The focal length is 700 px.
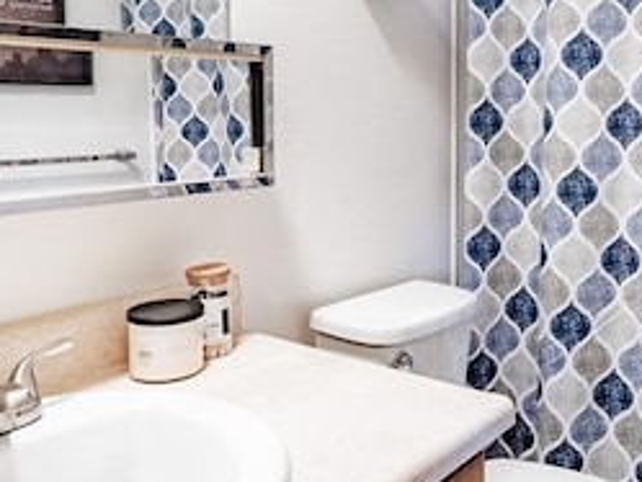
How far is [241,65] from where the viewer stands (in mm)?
1248

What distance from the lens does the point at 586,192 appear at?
59.3 inches

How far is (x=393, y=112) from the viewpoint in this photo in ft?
5.18

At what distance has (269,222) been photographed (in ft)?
4.41

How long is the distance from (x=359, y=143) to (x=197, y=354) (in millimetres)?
615

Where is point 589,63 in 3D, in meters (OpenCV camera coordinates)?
(0.60, -0.40, 1.45)

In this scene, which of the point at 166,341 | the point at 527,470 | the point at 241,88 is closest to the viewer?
the point at 166,341

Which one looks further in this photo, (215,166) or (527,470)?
(527,470)

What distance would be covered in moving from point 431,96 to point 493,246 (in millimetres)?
400

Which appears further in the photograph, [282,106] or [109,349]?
[282,106]

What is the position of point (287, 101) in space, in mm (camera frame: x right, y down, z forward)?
(-56, -272, 1344)

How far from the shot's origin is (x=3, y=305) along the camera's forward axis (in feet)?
3.39

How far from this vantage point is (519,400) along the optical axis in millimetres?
1728

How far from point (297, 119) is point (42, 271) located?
0.53 metres

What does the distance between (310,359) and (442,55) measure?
0.92 metres

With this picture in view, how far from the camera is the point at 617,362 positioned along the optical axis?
5.05ft

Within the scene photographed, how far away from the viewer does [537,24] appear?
1.52m

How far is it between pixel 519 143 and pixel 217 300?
83cm

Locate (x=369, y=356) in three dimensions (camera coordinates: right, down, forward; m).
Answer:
(0.10, 0.21, 1.34)

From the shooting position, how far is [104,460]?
3.13ft

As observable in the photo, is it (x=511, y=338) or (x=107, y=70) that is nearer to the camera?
(x=107, y=70)

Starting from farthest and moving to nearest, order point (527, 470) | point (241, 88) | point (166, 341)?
point (527, 470), point (241, 88), point (166, 341)

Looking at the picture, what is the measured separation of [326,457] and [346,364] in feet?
0.92
